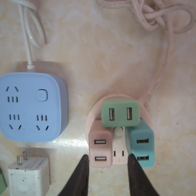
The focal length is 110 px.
When the pink plug at pixel <100, 144> and the round socket at pixel <119, 159> are compared by distance to the fingertips, the closer is the pink plug.
Straight-line range from the fingertips to the teal plug at pixel <142, 144>: 4 centimeters.
